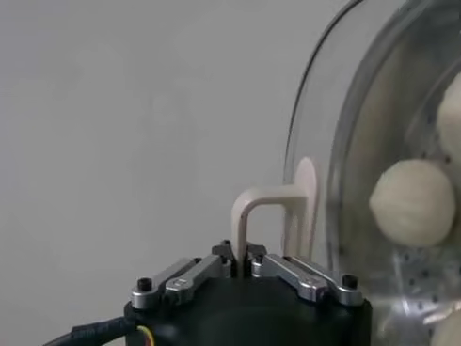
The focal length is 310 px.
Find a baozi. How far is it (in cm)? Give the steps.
Location: (412, 202)
Edges: (404, 244), (421, 160)
Apparent size = sqrt((421 - 404)**2 + (244 - 160)**2) = 86 px
True size ~ 7.3 cm
Distance from the camera = focal length * true size / apparent size = 310 * 7.3 / 86 = 26.3 cm
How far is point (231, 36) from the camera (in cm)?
47.7
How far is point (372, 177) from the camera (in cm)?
31.1
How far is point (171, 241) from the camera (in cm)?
52.3
